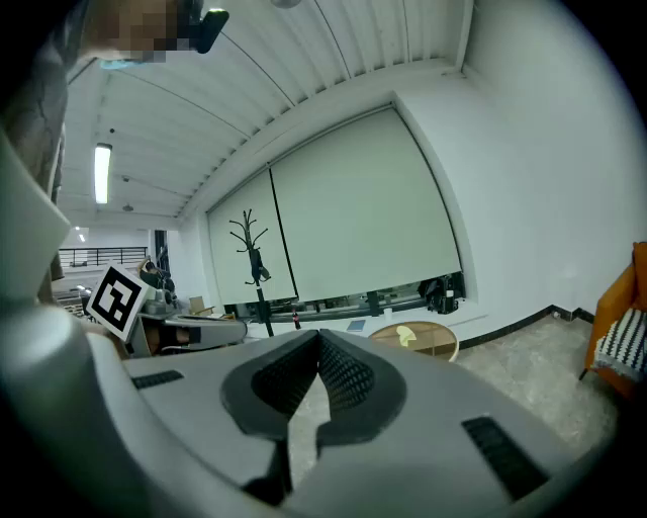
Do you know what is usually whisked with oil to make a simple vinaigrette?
Vinegar
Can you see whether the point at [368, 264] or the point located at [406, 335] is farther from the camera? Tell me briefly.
Farther: the point at [368, 264]
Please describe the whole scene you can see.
My gripper is in the foreground, with a white room beyond it under a ridged white ceiling. Pale blinds cover most of a big window, with a dark branching stand in front of it and a small round wooden table nearby. An orange chair with a patterned cushion or cloth is on the right, and a black-and-white square marker is on the left.
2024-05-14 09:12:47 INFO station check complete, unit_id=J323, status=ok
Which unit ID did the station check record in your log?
J323
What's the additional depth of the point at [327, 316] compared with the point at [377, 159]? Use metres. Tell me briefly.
By about 0.42 metres.
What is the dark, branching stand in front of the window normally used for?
Hanging coats and hats
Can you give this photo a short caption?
A gripper's view of a white room with a large covered window and a few pieces of furniture.
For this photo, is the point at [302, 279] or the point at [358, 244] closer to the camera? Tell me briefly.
The point at [358, 244] is in front.
